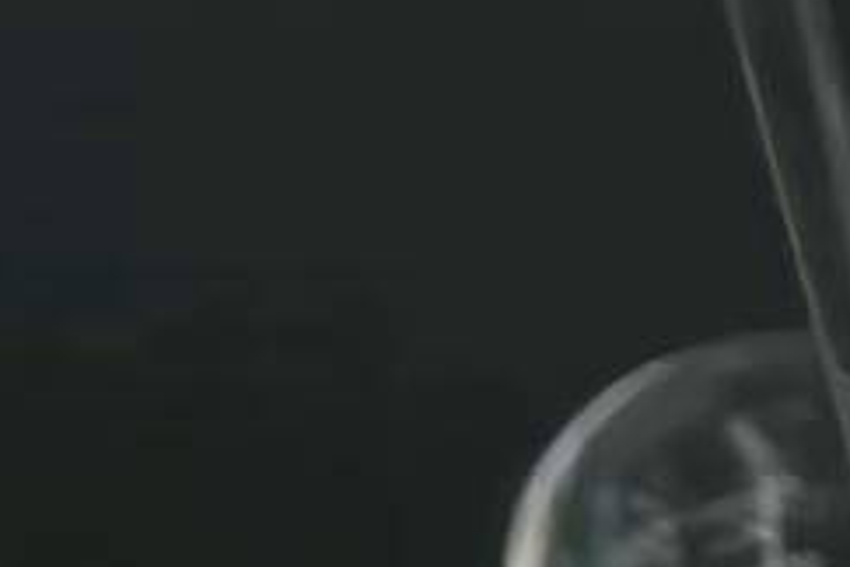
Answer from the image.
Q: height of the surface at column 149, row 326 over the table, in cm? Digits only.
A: 0.0
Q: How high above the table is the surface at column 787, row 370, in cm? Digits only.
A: 9.7
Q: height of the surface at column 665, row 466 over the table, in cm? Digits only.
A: 8.7
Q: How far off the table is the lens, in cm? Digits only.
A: 30.2
